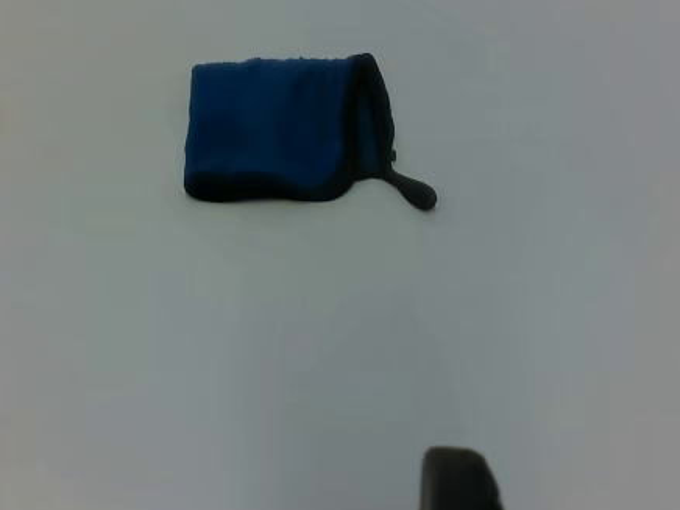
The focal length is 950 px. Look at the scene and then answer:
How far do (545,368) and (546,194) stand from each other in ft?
0.381

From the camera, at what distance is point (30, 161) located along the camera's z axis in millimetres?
573

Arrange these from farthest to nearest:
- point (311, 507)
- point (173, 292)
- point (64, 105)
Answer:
point (64, 105) > point (173, 292) > point (311, 507)

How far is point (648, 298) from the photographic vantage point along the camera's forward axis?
53.6 centimetres

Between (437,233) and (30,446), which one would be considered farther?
(437,233)

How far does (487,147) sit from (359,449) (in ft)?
0.704

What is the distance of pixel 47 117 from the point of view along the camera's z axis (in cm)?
59.3

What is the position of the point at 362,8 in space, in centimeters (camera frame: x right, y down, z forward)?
(1.5, -17.0, 65.7)

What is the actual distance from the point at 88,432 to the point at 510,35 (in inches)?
14.93

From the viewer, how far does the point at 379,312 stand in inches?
20.61

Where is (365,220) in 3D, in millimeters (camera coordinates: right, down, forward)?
(15, -20, 557)

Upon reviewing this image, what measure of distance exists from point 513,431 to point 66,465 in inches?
8.90

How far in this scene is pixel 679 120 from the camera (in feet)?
1.998

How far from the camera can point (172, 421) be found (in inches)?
19.04

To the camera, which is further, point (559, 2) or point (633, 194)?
point (559, 2)

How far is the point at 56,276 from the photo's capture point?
0.528 m

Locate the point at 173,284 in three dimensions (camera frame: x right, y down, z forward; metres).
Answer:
(-0.093, 0.017, 0.528)

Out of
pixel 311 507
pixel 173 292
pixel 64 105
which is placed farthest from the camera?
pixel 64 105

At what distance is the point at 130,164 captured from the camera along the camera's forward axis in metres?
0.575

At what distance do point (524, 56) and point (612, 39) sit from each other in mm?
61

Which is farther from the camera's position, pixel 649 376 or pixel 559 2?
pixel 559 2

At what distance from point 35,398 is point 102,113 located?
19.8 centimetres

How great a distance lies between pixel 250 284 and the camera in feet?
1.738
